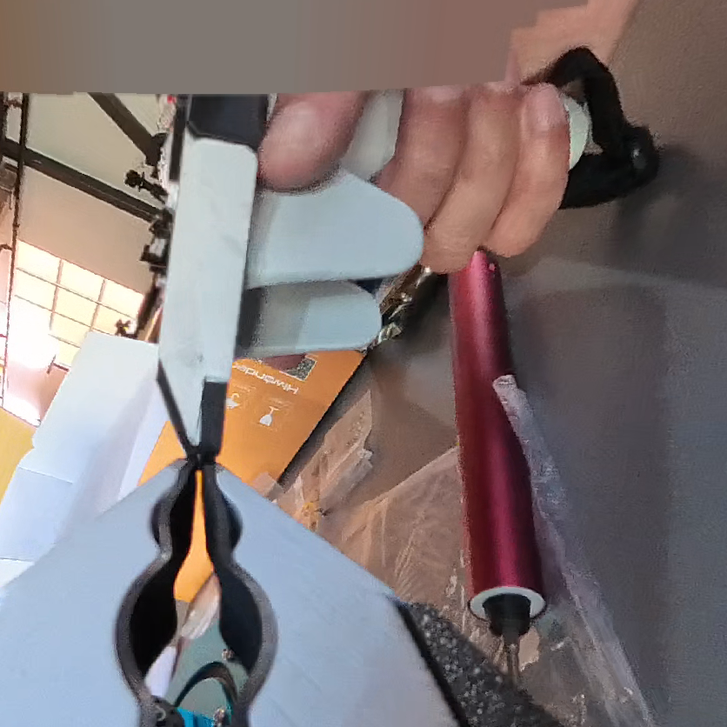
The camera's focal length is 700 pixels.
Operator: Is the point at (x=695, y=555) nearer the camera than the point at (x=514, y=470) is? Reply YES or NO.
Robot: YES
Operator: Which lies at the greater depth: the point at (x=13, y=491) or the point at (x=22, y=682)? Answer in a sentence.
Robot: The point at (x=13, y=491), it's more distant.
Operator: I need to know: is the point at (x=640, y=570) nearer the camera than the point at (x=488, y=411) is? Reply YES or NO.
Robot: YES
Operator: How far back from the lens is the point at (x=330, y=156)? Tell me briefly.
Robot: Roughly 17.8 cm.
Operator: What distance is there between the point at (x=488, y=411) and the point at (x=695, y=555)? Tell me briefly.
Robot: About 8.7 cm.
